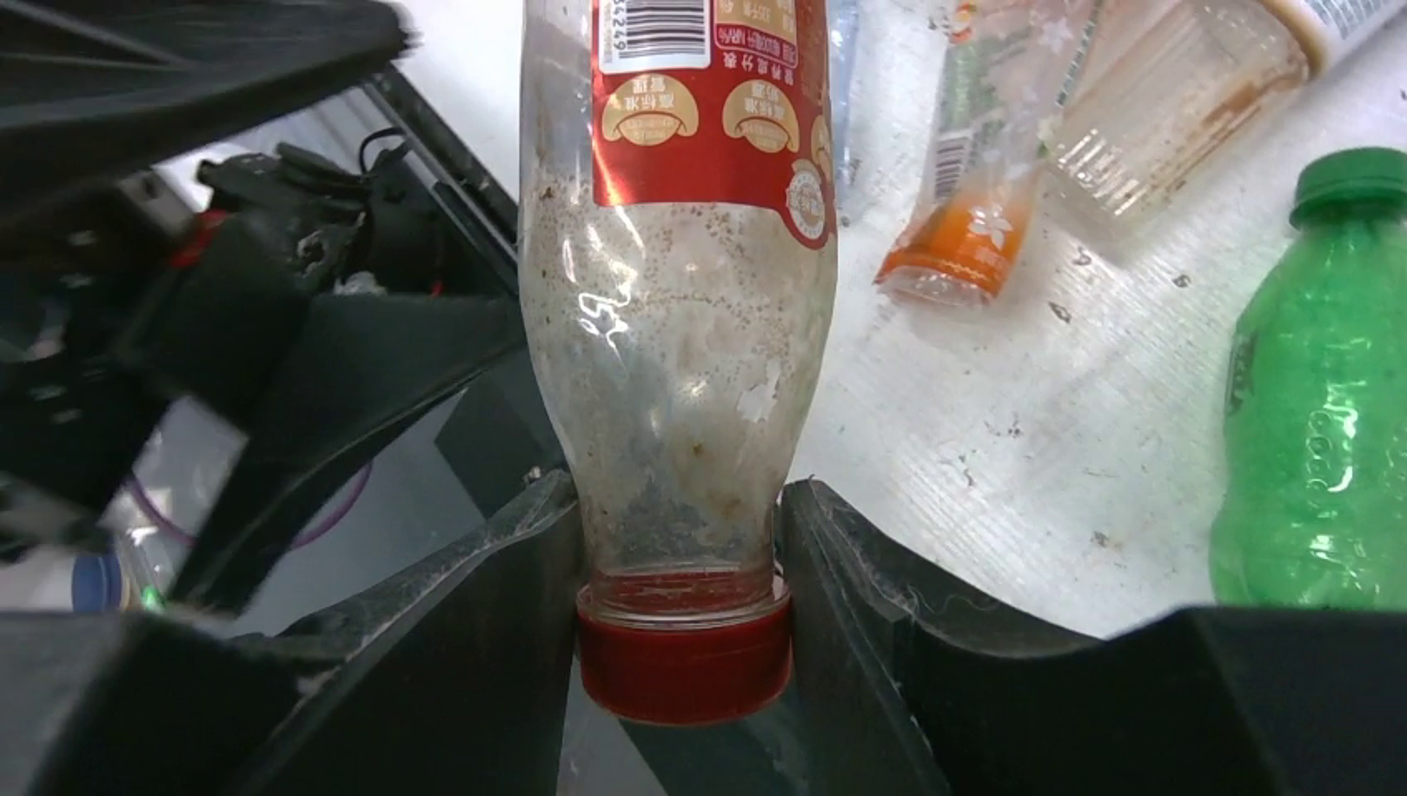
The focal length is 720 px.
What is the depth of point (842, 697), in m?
0.09
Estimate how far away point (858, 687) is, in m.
0.08
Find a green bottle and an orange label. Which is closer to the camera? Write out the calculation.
Green bottle: at (1311, 521), depth ≈ 21.5 cm
Orange label: at (710, 131), depth ≈ 11.2 cm
Depths: 11.2 < 21.5
Closer: orange label
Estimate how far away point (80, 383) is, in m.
0.17
